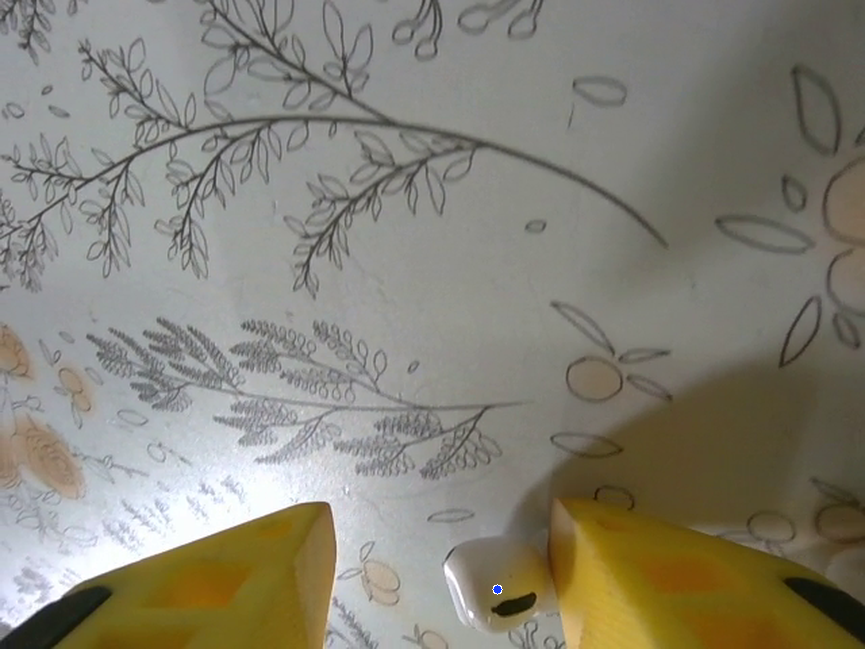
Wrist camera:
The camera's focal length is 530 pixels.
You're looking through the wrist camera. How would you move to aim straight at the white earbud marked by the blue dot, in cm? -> right: 0.9cm, down: 0.8cm
